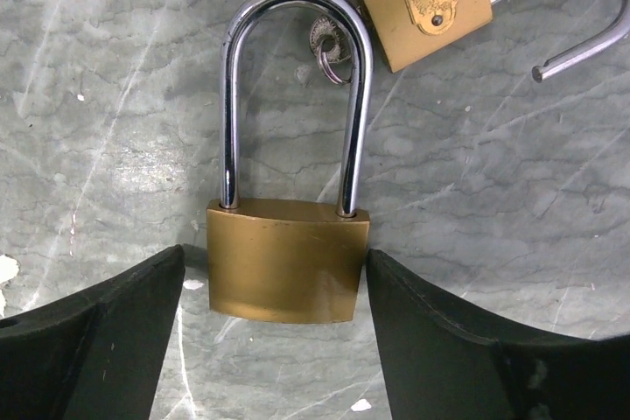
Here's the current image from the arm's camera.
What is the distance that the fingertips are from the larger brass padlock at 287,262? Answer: 0.6 in
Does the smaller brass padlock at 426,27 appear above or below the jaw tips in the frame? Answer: above
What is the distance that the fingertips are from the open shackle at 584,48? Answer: 4.9 in
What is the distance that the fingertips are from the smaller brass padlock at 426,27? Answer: 3.7 in
